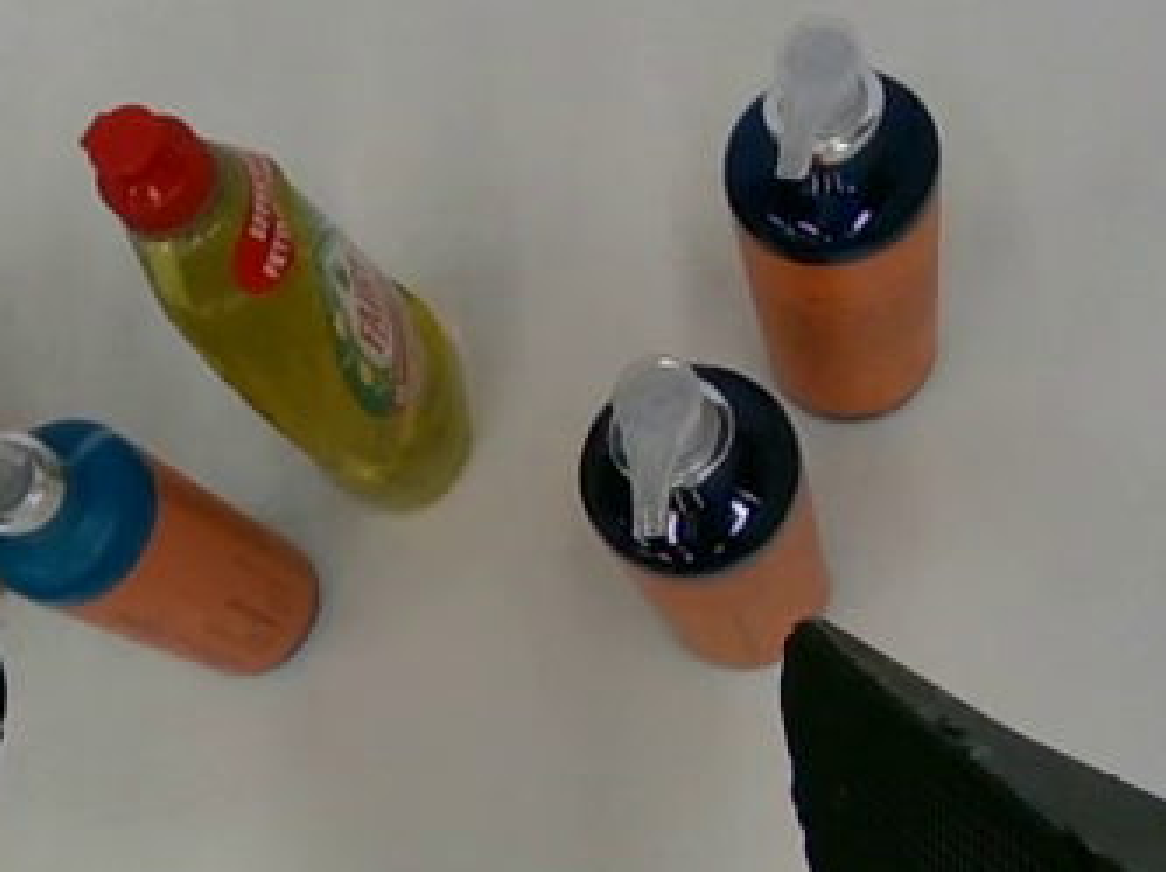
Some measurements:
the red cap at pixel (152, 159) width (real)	3 centimeters.
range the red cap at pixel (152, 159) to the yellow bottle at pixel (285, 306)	6 centimeters.
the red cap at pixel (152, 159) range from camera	34 centimeters.
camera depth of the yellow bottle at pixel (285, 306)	39 centimeters.
